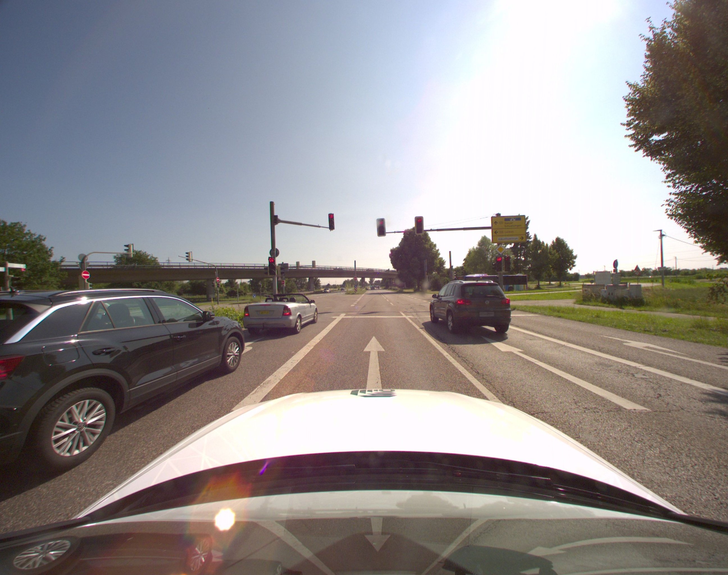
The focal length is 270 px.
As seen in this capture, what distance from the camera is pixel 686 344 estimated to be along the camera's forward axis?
262 inches

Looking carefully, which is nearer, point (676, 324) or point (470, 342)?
point (470, 342)

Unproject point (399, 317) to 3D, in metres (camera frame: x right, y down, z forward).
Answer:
(1.46, 1.49, 12.96)

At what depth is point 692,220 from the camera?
7801 mm

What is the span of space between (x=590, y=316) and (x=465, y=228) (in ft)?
33.9

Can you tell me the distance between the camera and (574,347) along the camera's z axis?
6.42 meters

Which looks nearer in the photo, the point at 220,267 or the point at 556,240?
the point at 220,267

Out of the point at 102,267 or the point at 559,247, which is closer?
the point at 102,267

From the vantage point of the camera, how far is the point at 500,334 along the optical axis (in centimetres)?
828

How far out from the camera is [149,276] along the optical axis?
5091 cm

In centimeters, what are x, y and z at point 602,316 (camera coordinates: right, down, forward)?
(1049, 134, 1226)

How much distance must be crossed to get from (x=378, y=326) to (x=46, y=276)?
48.4 metres

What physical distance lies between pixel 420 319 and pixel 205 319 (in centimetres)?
945

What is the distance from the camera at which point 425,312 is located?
15.0 meters

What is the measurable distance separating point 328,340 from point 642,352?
728 centimetres

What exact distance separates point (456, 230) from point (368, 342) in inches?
637

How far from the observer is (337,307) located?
20248 mm

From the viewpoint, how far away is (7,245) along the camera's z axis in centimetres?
3138

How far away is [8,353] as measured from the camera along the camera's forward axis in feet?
6.82

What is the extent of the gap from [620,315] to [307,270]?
6885cm

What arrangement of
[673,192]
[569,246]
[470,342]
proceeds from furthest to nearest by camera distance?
[569,246], [673,192], [470,342]

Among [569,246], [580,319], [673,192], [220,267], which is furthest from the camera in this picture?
[569,246]

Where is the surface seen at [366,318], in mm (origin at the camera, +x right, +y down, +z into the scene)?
(-105, 1501, 12838)
